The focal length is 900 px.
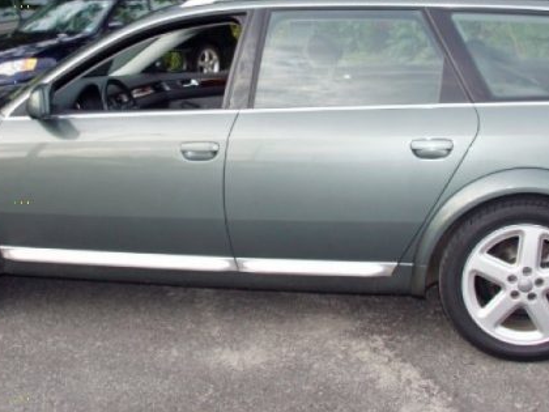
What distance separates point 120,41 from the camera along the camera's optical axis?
430cm

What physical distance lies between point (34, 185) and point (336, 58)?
1.55 meters

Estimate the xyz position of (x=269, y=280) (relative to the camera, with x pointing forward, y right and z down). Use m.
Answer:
(4.18, -0.02, 0.34)

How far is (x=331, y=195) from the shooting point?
3996 millimetres

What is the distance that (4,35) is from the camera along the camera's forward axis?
38.6ft

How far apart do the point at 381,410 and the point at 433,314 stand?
1082 millimetres

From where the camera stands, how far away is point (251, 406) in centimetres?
370

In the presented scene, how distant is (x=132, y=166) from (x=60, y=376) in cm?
97

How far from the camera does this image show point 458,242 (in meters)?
3.96

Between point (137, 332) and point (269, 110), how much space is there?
127 centimetres

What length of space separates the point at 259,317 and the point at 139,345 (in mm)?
662

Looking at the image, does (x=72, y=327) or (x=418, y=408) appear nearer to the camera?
(x=418, y=408)

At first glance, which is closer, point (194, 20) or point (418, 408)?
point (418, 408)

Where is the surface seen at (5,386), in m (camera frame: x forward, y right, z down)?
(3.88, -1.13, 0.76)

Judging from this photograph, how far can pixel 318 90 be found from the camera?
13.4 ft

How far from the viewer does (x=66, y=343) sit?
4318mm

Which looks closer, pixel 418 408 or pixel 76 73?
pixel 418 408

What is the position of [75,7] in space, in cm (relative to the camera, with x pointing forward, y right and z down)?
(1180, -265, -263)

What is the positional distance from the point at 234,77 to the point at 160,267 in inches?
37.6

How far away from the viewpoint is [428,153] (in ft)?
12.8

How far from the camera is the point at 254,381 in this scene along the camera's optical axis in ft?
12.8
